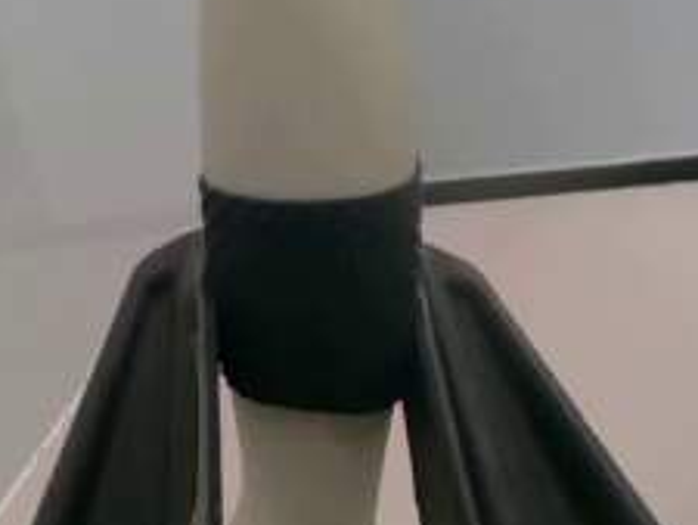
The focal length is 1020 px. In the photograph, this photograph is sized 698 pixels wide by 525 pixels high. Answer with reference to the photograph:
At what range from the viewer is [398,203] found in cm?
10.4

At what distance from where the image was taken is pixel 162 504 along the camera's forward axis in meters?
0.08

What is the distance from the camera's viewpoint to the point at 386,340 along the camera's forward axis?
10.5 centimetres

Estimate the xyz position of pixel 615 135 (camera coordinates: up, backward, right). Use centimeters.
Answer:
(27.1, -227.4, 56.8)

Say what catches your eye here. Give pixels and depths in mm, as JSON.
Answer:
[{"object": "knife handle", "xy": [302, 48], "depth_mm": 96}]

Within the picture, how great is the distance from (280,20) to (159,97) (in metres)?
1.03

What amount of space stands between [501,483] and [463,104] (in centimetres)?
220.7

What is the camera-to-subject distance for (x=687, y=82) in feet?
7.28

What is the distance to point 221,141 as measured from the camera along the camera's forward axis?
102 mm

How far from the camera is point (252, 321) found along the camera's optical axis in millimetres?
104

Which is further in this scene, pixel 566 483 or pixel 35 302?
pixel 35 302

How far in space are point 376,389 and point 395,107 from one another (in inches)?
1.16

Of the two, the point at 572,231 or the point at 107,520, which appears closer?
the point at 107,520

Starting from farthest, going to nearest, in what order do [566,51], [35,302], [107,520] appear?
[566,51], [35,302], [107,520]

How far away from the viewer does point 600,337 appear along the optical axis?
0.83 meters

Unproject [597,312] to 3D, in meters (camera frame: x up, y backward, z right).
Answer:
(-0.042, -0.854, 0.201)

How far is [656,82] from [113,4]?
4.929ft

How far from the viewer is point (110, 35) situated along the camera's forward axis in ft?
3.25
